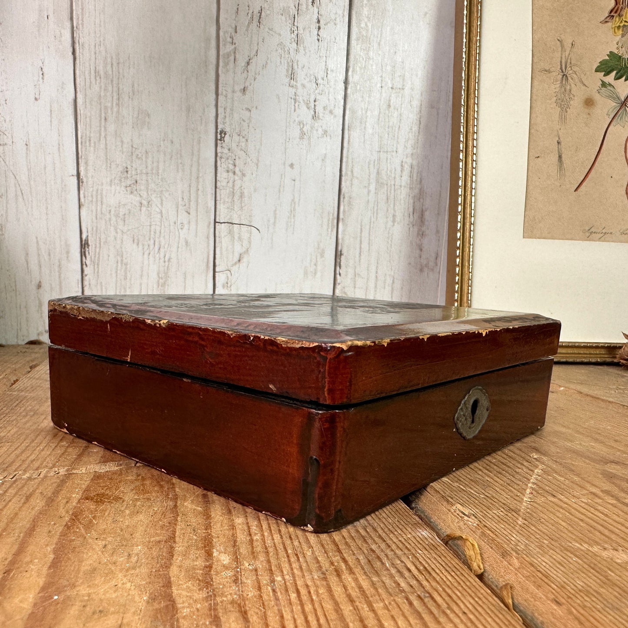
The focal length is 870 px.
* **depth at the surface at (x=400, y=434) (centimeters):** 44.9
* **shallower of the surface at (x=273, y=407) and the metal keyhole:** surface at (x=273, y=407)
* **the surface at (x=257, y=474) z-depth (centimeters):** 43.5
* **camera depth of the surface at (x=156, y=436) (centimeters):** 48.4
